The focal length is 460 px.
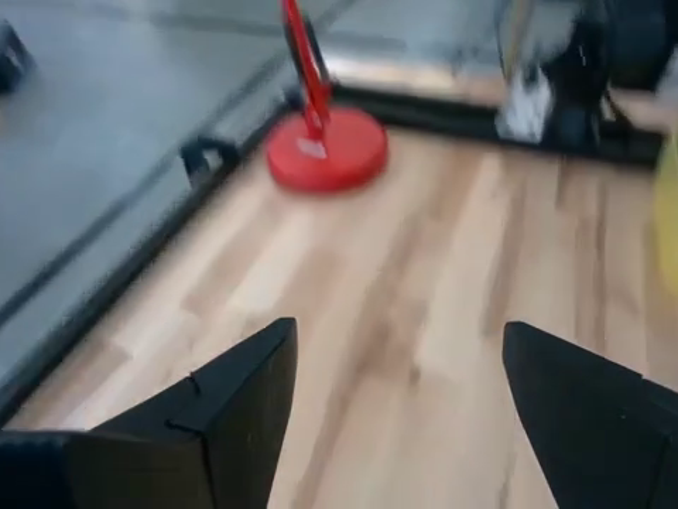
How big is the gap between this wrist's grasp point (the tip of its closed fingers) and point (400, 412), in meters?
0.251

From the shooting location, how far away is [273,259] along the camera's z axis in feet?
1.495

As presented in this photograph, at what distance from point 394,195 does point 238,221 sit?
0.173 metres

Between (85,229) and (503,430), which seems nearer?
(503,430)

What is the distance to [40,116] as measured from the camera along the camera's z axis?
243.5 cm

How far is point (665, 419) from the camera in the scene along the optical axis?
0.059 metres

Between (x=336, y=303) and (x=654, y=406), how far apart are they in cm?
35.4

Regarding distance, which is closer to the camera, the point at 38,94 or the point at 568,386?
the point at 568,386

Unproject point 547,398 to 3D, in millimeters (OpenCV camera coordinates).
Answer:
(39, 27, 84)

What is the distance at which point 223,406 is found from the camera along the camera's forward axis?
66 mm

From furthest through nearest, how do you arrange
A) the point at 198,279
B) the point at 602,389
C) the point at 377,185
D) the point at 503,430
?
the point at 377,185
the point at 198,279
the point at 503,430
the point at 602,389

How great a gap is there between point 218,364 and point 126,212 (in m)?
1.965

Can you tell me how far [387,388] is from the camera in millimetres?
353

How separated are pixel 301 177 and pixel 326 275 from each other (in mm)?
131

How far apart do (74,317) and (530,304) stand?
399 mm

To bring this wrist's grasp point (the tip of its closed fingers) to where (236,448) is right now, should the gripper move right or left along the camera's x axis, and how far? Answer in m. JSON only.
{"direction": "left", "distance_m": 0.031}

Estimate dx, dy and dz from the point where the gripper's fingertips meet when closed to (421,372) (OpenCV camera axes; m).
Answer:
(0.051, 0.073, 0.250)

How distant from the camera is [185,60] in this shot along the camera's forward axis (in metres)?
2.775

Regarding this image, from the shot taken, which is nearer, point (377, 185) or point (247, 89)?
point (377, 185)

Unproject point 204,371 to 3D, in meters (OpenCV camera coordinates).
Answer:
(-0.023, 0.020, 0.079)

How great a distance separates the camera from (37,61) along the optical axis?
2.888 m

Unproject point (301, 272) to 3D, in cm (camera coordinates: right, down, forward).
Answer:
(-3.5, 1.7, 44.1)

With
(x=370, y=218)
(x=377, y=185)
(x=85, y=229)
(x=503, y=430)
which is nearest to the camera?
(x=503, y=430)

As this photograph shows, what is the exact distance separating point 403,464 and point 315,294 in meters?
0.167

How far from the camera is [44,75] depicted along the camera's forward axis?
108.26 inches

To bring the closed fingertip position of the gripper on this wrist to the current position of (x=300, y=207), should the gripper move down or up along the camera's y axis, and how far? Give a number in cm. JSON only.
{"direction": "up", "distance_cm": 7.2}

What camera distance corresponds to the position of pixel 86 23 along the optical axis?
3249 mm
